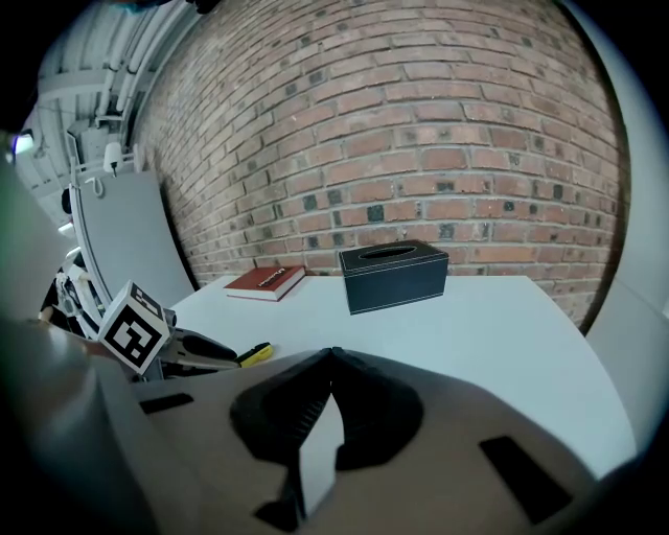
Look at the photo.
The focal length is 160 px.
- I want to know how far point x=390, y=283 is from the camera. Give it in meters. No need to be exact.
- 0.27m
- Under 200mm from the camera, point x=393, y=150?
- no
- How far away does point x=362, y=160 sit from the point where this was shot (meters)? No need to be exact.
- 0.33m
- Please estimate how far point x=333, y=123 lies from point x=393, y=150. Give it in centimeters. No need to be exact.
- 16cm
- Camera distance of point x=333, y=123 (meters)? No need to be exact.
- 0.31m
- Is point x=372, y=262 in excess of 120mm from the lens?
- yes
